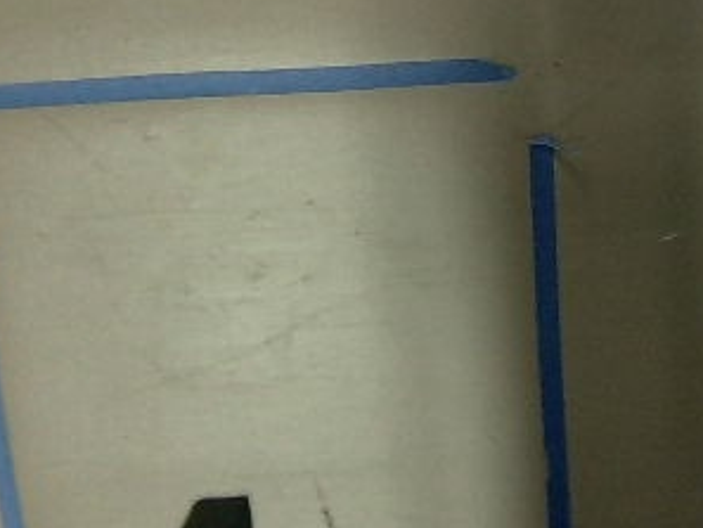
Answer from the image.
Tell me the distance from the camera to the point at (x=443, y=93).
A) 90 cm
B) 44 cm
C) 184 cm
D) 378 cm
B) 44 cm
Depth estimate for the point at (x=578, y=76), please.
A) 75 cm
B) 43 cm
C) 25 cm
B) 43 cm
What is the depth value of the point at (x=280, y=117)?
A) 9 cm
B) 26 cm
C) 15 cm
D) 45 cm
D) 45 cm
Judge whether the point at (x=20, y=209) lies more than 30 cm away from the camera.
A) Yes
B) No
A) Yes
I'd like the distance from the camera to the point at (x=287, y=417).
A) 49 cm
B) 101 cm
A) 49 cm
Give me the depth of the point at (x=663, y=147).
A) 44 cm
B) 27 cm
A) 44 cm
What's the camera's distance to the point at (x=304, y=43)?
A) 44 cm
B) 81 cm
A) 44 cm
